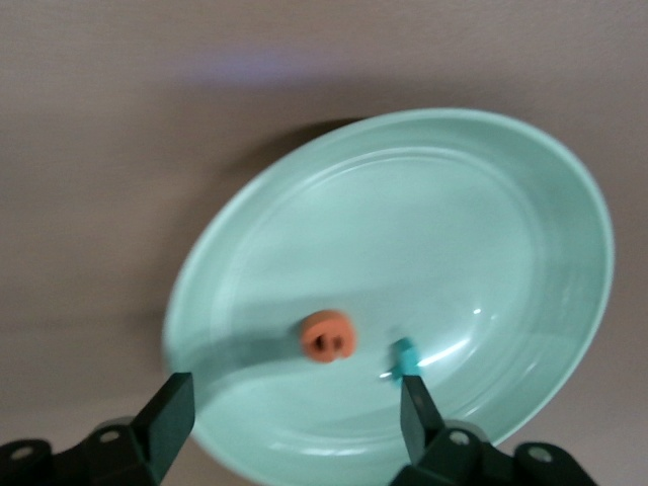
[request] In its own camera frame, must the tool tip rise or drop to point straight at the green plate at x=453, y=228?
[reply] up
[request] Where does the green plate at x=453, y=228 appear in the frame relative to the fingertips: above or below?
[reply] above
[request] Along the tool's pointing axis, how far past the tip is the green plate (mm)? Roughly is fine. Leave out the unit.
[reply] 20
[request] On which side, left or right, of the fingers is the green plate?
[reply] right
